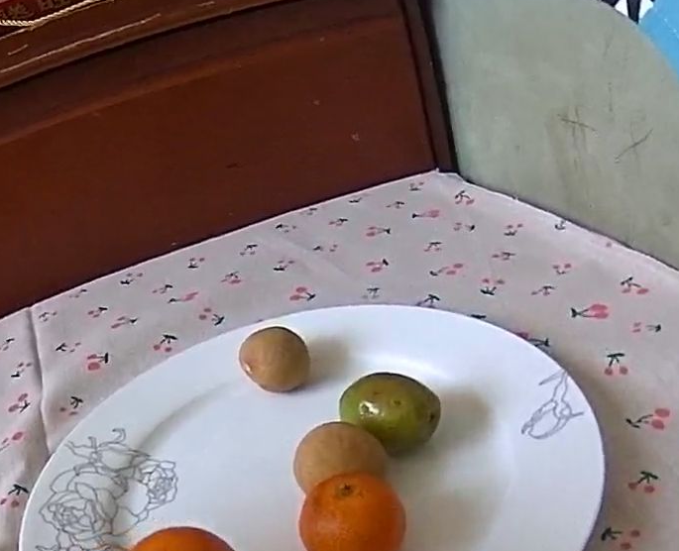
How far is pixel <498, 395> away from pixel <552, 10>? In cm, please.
~21.2 cm
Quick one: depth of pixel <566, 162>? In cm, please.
Estimated at 40.0 cm.
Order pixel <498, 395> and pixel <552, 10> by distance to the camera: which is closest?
It looks like pixel <498, 395> is nearer.
